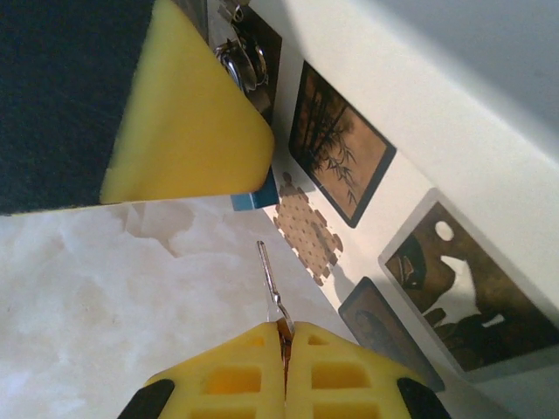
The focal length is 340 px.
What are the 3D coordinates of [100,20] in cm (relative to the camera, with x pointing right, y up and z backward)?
(-2.7, 2.9, -5.1)

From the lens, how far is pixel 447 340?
6.7 cm

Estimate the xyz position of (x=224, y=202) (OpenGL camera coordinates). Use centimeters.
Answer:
(-2.9, 0.5, -18.3)

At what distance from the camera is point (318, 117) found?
7.6 cm

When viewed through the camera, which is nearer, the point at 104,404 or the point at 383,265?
the point at 383,265

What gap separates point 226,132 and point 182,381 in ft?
0.157

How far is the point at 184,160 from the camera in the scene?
0.197 ft

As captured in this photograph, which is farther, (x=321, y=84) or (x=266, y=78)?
(x=266, y=78)

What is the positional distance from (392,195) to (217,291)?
0.118 meters

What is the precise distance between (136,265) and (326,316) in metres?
0.097

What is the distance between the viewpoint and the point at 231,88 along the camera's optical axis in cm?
6.6

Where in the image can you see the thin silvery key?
(269, 279)

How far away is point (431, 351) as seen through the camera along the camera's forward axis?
0.075 metres

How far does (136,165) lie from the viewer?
5.4cm

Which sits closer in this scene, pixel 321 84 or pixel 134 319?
pixel 321 84

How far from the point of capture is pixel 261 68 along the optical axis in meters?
0.090

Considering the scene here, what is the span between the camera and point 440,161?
49 mm

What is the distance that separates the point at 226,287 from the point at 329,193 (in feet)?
0.316
